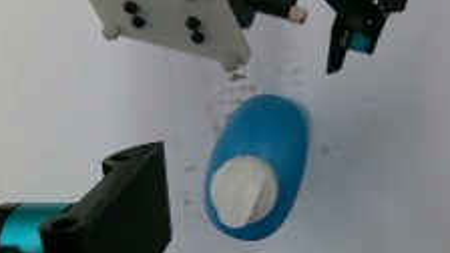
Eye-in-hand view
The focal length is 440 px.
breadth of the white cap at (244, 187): 1.2 inches
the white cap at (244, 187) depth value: 8.2 inches
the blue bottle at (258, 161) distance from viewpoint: 8.5 inches
